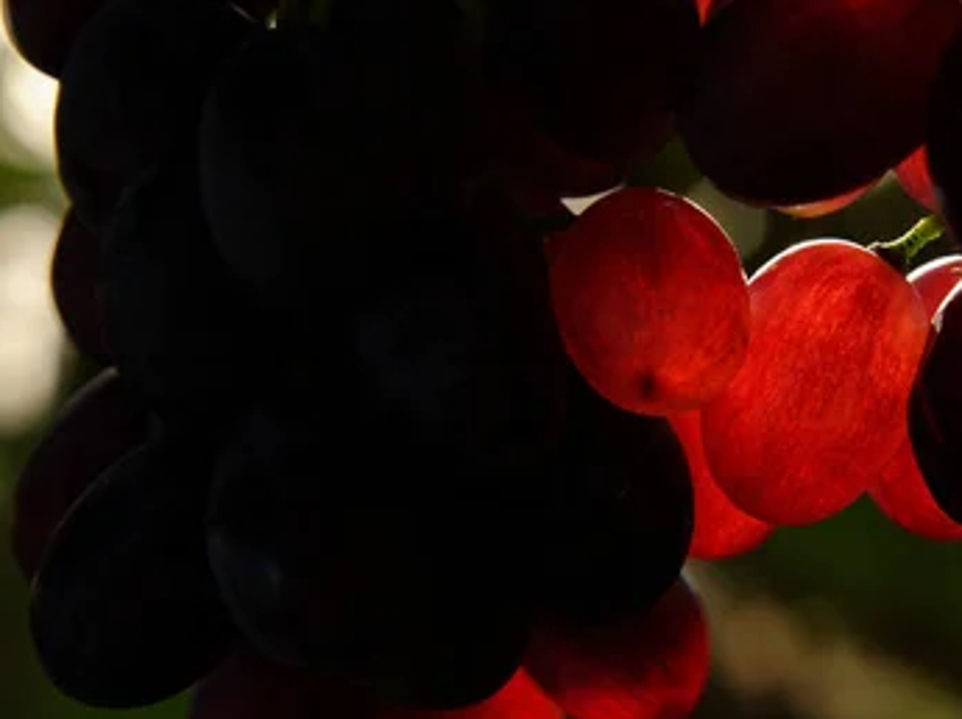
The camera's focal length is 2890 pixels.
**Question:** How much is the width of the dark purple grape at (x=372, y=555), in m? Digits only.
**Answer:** 0.018

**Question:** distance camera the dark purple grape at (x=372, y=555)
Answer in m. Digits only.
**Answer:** 0.205

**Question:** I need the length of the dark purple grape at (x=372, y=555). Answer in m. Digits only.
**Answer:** 0.026

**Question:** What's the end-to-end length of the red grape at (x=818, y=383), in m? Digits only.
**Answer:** 0.023

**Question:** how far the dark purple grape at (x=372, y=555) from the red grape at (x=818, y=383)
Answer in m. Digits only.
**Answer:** 0.045

